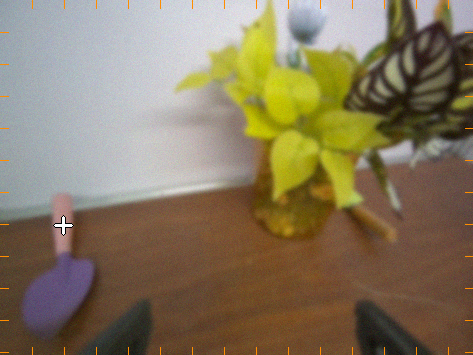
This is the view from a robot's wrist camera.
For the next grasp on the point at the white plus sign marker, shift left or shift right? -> Left
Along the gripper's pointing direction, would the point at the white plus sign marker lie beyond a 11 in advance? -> Nope
